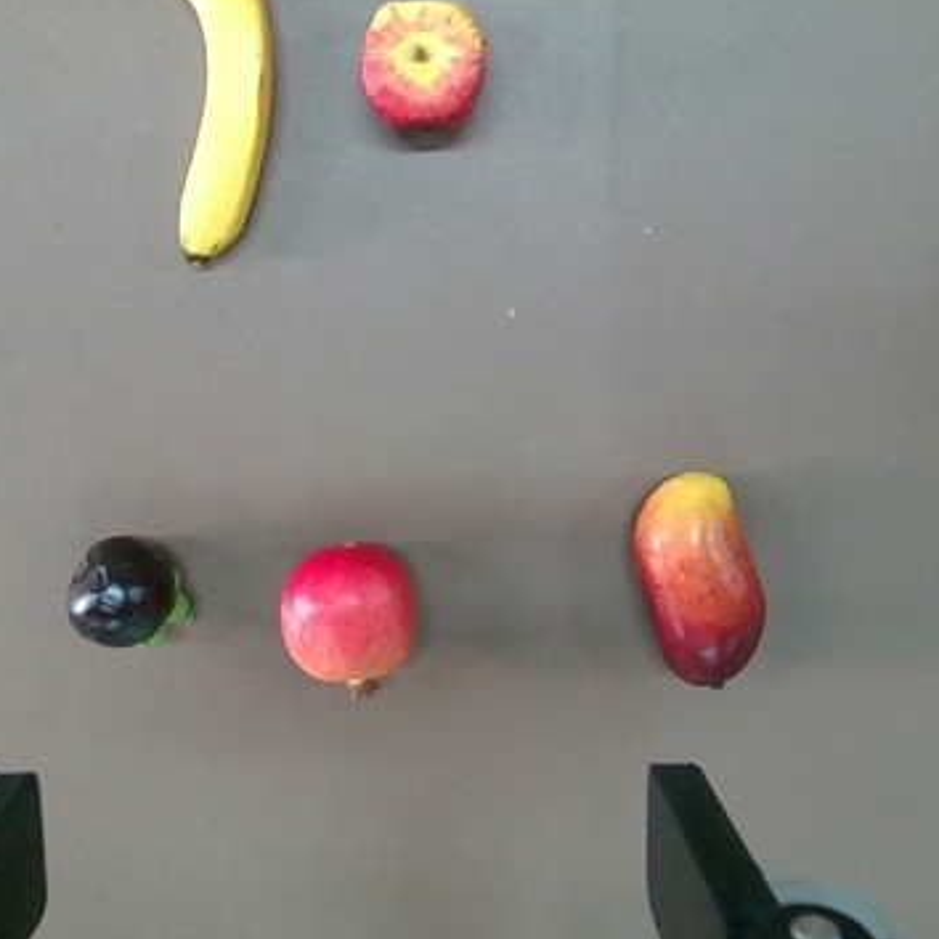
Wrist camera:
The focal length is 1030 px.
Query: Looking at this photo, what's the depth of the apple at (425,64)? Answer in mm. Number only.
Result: 513
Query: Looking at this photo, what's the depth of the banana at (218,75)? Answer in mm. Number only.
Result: 543
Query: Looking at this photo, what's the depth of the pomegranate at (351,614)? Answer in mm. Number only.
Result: 554
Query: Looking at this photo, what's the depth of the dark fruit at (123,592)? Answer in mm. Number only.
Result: 568
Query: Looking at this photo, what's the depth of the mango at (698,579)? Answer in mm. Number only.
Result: 556
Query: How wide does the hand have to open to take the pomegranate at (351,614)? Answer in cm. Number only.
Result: 7.6
